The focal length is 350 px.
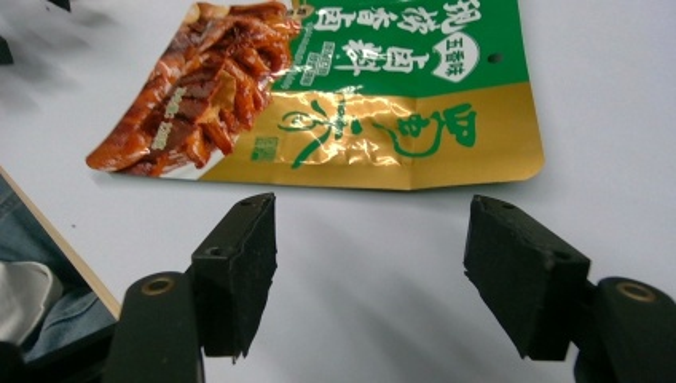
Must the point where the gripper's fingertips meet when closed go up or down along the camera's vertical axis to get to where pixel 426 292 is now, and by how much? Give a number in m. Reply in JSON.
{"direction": "down", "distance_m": 0.032}

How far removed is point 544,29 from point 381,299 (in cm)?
18.7

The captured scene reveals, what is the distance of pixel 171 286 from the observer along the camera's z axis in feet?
0.215

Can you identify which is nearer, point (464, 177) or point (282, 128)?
point (464, 177)

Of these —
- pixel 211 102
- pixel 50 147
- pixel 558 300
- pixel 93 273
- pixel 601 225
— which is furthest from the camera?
pixel 50 147

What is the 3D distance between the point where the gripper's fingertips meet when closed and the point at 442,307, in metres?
0.049

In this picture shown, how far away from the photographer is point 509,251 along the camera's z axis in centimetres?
7.8

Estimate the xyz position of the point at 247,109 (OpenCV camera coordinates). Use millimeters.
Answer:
(-49, -45, 190)

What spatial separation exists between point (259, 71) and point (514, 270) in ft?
0.583

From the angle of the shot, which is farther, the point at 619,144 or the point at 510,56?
the point at 510,56

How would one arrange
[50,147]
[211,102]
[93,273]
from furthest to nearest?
[50,147] > [211,102] > [93,273]

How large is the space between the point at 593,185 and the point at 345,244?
0.355 feet

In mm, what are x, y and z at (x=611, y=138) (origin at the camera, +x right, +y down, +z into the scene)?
(125, -24, 157)

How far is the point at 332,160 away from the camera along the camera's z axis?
6.59 inches

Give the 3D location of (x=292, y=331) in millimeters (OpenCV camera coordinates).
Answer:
(-17, 53, 132)

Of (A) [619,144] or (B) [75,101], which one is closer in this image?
(A) [619,144]

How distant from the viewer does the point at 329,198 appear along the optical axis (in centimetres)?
16.1

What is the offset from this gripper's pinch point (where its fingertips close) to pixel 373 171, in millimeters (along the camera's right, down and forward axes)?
(8, -16, 49)

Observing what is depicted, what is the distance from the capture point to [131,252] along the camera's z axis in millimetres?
164

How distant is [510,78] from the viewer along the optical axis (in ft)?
0.561

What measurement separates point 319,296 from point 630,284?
0.099m

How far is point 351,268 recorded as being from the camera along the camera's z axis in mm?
141

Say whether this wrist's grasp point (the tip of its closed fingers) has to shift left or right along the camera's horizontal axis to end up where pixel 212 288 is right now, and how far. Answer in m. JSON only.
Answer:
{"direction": "left", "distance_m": 0.033}

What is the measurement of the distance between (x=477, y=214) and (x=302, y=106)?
120mm

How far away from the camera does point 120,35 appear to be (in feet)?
0.939

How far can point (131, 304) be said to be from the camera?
61mm

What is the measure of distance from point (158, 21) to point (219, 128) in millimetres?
169
